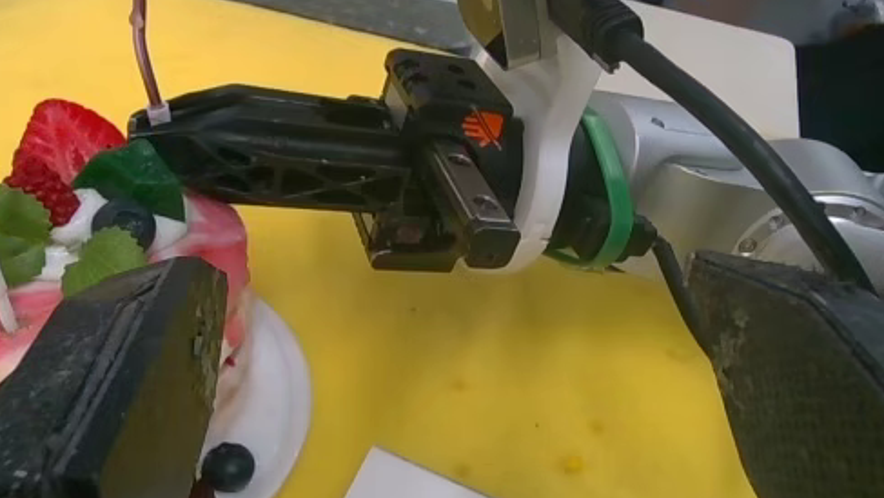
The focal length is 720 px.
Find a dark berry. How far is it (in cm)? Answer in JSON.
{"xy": [129, 215], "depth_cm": 16.2}
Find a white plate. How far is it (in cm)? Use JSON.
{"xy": [267, 415], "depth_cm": 21.1}
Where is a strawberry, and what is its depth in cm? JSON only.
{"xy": [33, 177], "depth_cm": 16.1}
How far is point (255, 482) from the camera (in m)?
0.194
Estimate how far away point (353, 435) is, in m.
0.224
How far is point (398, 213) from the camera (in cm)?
20.1
